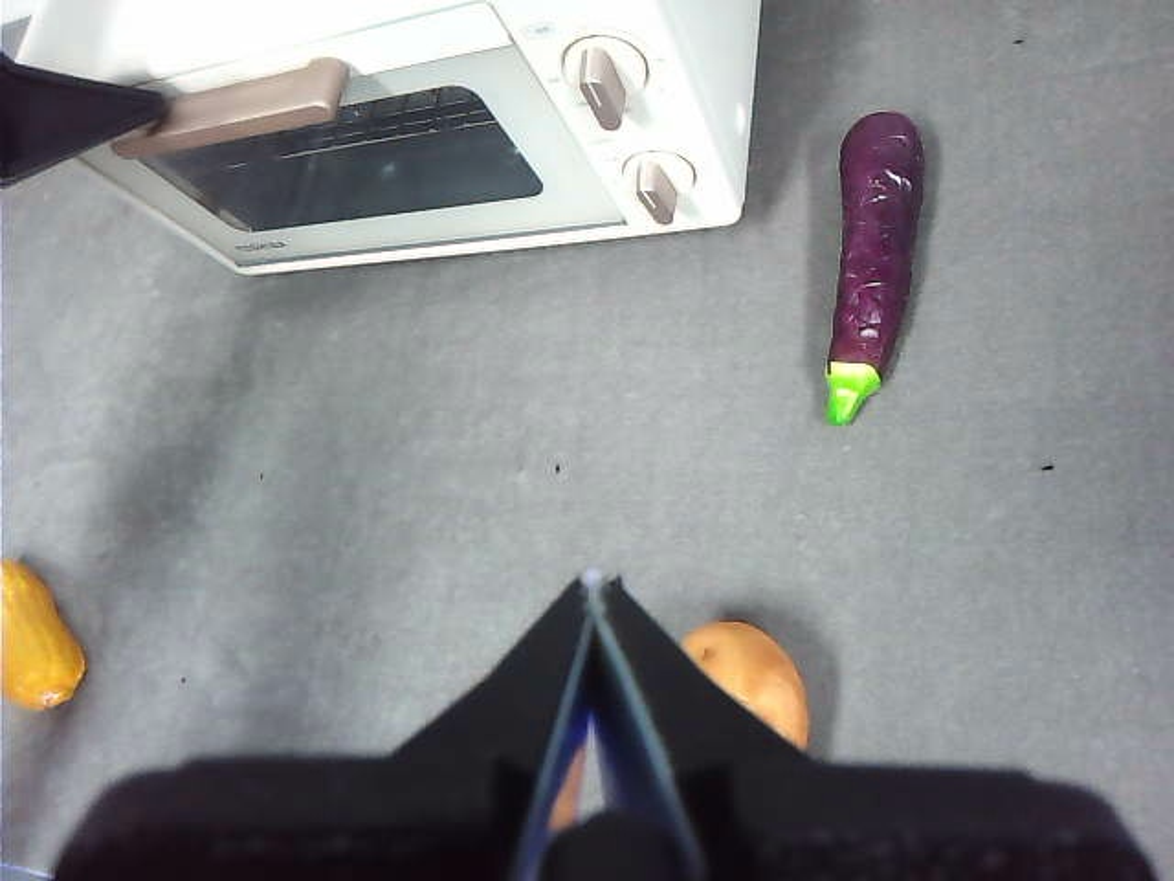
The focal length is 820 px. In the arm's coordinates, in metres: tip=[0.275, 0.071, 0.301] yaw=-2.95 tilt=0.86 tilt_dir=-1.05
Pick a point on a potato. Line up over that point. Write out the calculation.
Potato: at (753, 678)
Going straight down, the gripper lands at: (814, 742)
Error right in the image ≈ -0.017 m
Error up in the image ≈ 0.022 m
Image right, in the arm's axes = (cos(yaw), sin(yaw)) = (cos(-2.95), sin(-2.95)) = (-0.982, -0.190)
Image up, in the arm's axes = (-sin(yaw), cos(yaw)) = (0.190, -0.982)
Move = error right × image right + error up × image up = -0.017 × (-0.982, -0.190) + 0.022 × (0.190, -0.982) = (0.021, -0.018) m
Target = tip + move = (0.275, 0.071) + (0.021, -0.018) = (0.296, 0.053) m
Distance to move = √(0.021² + (-0.018)²) = 0.028 m
Already lined up (within 0.02 m)? 0.028 ≥ 0.02, so no
